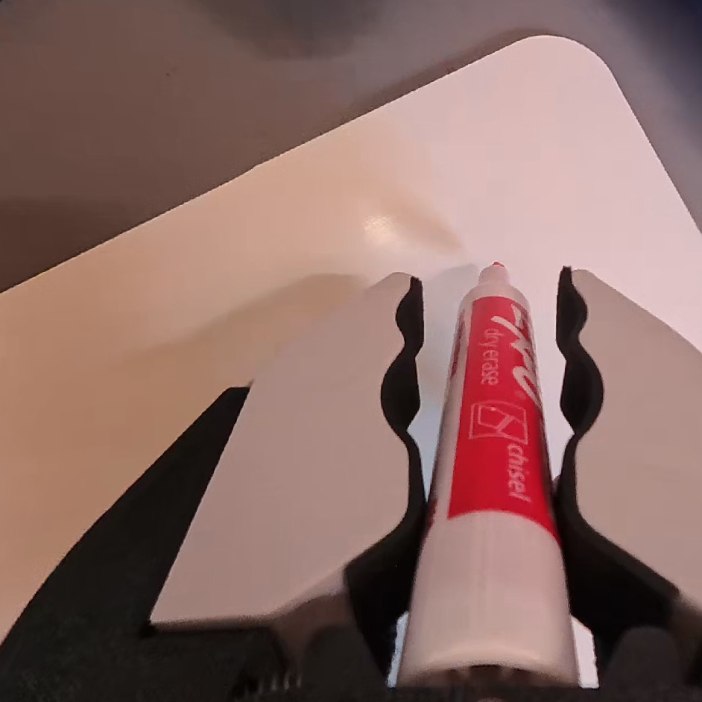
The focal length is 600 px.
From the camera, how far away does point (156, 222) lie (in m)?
0.19

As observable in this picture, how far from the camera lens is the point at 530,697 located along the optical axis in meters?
0.05

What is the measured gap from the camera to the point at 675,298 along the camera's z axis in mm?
160

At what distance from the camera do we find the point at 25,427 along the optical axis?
190 mm

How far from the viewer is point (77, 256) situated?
19.0 centimetres

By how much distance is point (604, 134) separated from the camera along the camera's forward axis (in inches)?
6.50

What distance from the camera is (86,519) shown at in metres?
0.19
